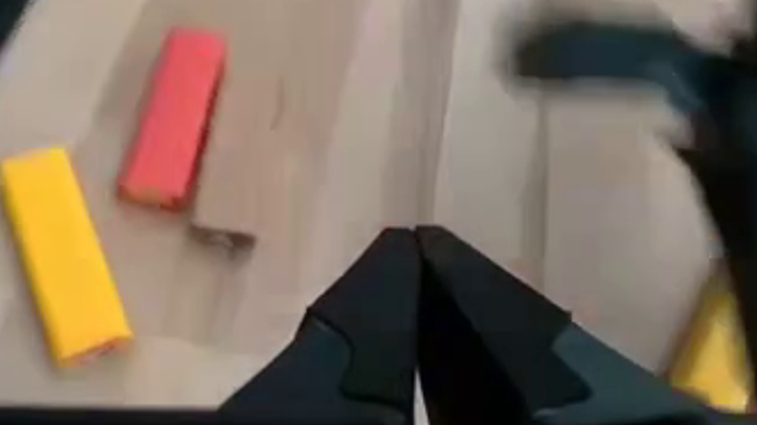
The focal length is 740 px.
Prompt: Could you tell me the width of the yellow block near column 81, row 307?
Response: A grasp on the yellow block near column 81, row 307 requires a jaw opening of about 2.3 centimetres.

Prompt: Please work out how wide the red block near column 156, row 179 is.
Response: The physical width of the red block near column 156, row 179 comes out to 2.5 centimetres.

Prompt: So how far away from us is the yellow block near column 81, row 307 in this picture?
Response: The z-distance from the camera to the yellow block near column 81, row 307 is 23.4 centimetres.

